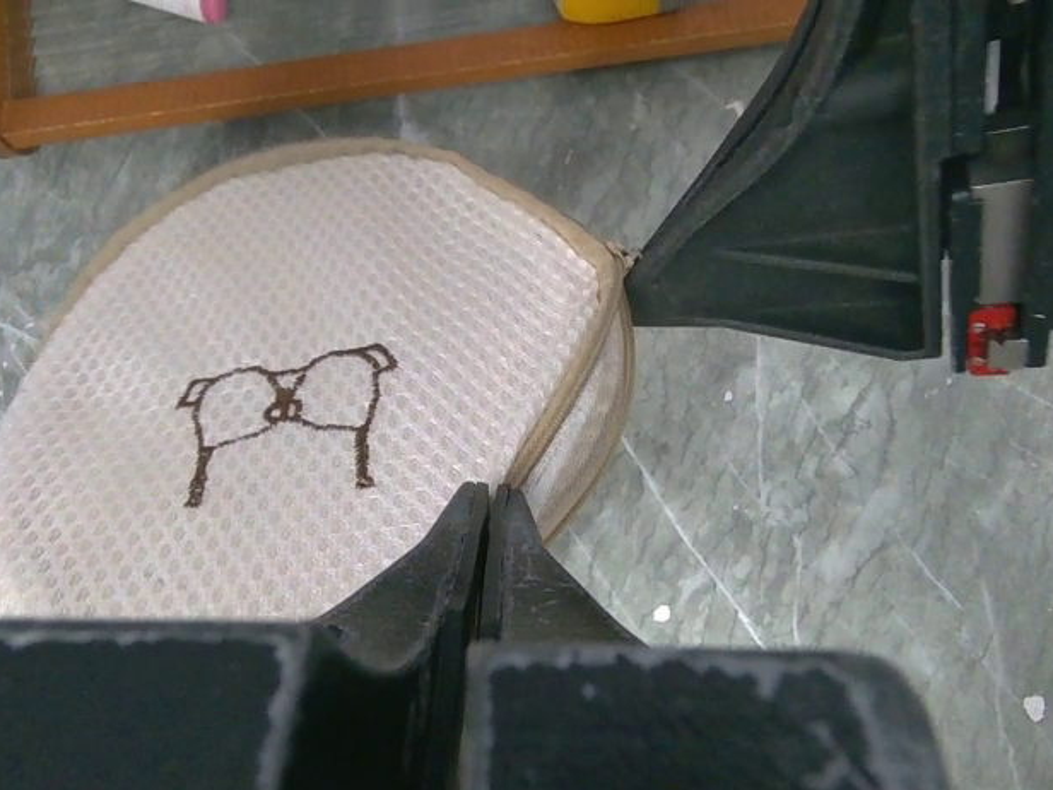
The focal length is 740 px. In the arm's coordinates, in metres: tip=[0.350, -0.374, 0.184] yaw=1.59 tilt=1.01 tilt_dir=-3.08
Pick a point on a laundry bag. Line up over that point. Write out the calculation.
Laundry bag: pixel (339, 342)
Spot straight below the gripper: (535, 503)
Gap right in the image ≈ -0.042 m
Gap up in the image ≈ 0.039 m
Image right, in the arm's axes = (cos(yaw), sin(yaw)) = (cos(1.59), sin(1.59)) = (-0.019, 1.000)
Image up, in the arm's axes = (-sin(yaw), cos(yaw)) = (-1.000, -0.019)
Move = gap right × image right + gap up × image up = -0.042 × (-0.019, 1.000) + 0.039 × (-1.000, -0.019) = (-0.038, -0.043) m
Goal = tip + move = (0.350, -0.374) + (-0.038, -0.043) = (0.312, -0.417) m
Length of the move = √((-0.038)² + (-0.043)²) = 0.057 m
Lined up to begin with (within 0.02 m)? 0.057 ≥ 0.02, so no
